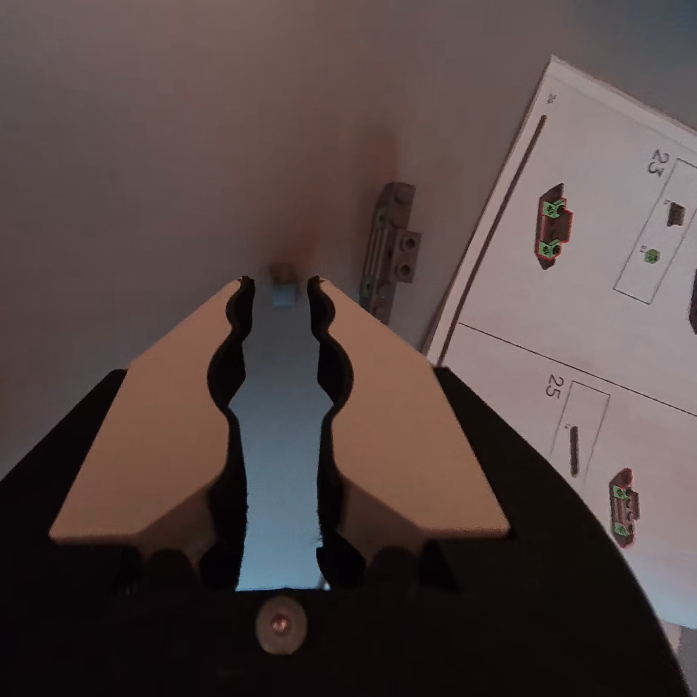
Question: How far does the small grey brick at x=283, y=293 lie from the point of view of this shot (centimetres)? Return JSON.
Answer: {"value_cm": 15.7}

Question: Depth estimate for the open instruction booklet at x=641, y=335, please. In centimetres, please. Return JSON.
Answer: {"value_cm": 20.1}

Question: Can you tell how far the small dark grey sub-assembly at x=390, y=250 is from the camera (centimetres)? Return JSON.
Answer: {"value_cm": 14.2}

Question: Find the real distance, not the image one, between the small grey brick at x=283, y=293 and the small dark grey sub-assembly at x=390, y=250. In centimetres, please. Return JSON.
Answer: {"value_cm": 4.1}

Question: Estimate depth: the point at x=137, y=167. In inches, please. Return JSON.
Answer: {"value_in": 5.4}

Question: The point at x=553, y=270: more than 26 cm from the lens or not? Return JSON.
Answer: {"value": false}

